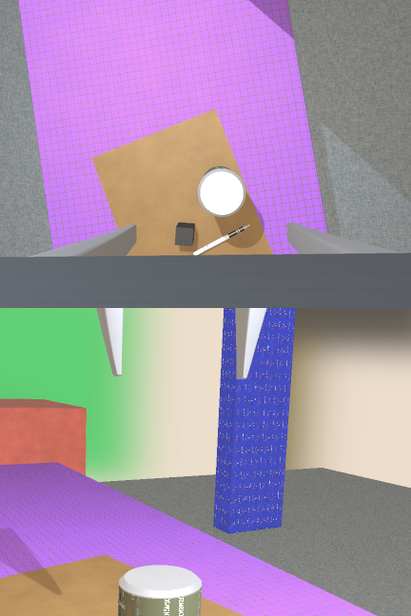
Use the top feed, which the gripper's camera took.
Distance from the claw tips to the can at pixel 222,192 is estimated at 158 millimetres.
Relative to where the jaws point in the wrist view, the block at pixel 184,234 is 88 millimetres down.
In its own frame, the gripper should go toward the pen at pixel 220,240 by 19 millimetres right and 105 millimetres down.
To center on the block at pixel 184,234, the arm must translate left.
Depth-wise, along the approach, the pen at pixel 220,240 lies in front of the fingers by 270 millimetres.
